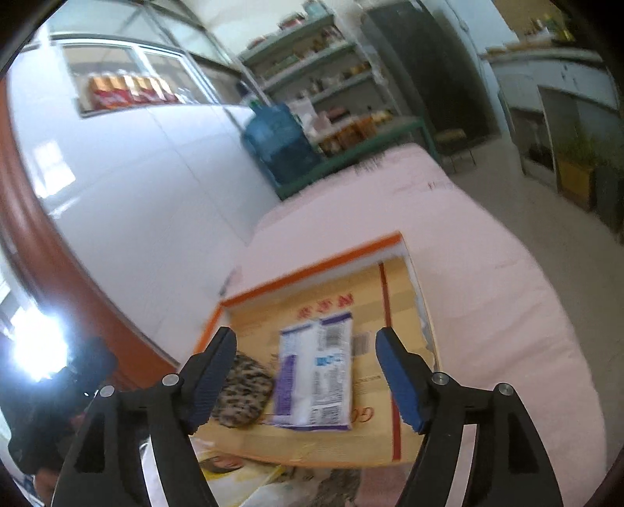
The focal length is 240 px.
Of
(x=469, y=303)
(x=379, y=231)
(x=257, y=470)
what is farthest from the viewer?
(x=379, y=231)

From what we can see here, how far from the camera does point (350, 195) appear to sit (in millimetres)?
527

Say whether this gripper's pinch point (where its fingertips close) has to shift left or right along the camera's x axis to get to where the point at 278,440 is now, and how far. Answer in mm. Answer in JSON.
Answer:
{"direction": "left", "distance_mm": 27}

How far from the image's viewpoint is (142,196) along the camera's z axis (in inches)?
17.07

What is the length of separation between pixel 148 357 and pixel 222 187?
599 mm

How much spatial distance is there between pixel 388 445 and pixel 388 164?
22.73 inches

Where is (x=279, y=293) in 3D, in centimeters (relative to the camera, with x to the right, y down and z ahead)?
(-4.0, 3.8, 34.0)

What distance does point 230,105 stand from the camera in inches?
42.32

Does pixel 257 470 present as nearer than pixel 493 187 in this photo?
Yes

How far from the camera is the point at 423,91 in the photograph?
4.641 feet

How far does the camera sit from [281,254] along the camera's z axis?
1.573 ft

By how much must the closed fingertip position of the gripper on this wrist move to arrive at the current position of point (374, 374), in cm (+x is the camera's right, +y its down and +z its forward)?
(5.3, 5.0, 4.7)

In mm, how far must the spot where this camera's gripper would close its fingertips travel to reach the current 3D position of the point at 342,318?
103

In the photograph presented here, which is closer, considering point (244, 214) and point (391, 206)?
point (391, 206)

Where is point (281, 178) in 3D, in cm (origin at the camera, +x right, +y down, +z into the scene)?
(-13.7, -45.9, 119.1)

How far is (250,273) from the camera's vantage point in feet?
1.627

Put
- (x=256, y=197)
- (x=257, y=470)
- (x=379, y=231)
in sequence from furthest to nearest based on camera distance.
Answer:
(x=256, y=197) → (x=379, y=231) → (x=257, y=470)

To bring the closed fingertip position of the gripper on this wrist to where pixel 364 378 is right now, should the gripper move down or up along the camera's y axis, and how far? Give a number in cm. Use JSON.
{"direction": "down", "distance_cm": 5.4}

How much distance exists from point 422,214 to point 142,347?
0.503 m

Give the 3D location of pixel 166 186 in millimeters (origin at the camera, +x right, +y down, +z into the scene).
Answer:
(-360, -205, 513)

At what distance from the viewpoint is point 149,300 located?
1.240ft

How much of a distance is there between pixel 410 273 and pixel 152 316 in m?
0.425

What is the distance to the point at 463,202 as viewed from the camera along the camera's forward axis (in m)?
0.289

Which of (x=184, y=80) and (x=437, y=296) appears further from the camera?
(x=184, y=80)

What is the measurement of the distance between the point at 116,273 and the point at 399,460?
1.540 feet

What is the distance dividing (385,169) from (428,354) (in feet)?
1.602

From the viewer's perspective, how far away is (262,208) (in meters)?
0.960
